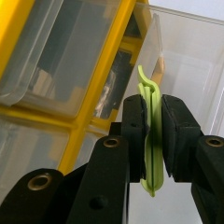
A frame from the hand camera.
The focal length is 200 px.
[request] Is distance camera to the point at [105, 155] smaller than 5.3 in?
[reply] yes
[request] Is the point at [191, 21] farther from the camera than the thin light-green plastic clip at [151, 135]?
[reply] yes
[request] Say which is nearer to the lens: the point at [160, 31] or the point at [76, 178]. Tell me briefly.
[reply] The point at [76, 178], I think.
